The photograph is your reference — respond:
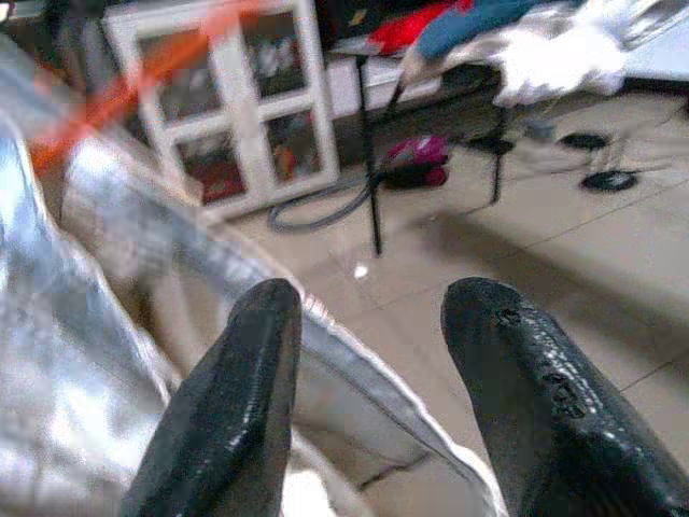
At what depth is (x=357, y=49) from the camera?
107.3 centimetres

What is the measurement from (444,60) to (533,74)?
0.227m

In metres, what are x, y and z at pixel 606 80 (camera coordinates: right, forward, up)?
(0.359, 0.592, 0.236)

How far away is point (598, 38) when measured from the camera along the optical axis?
62.0 centimetres

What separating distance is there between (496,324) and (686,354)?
1145 mm

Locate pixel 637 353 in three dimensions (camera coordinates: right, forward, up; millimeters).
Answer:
(653, 963, -225)

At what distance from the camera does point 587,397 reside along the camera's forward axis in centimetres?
5.8

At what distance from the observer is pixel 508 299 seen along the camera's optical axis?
82 millimetres

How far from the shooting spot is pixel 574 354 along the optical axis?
0.065m

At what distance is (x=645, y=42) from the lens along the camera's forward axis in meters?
0.714

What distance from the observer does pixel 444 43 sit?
2.641 ft

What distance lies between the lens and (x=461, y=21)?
2.669ft

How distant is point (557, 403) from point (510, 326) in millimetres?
15

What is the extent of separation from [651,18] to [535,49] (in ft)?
1.048

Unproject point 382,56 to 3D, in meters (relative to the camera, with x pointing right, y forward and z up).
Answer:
(0.088, 0.990, 0.447)

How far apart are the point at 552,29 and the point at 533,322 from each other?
2.649 ft

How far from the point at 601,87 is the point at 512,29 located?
259 mm

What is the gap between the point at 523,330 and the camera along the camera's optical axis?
7.0cm
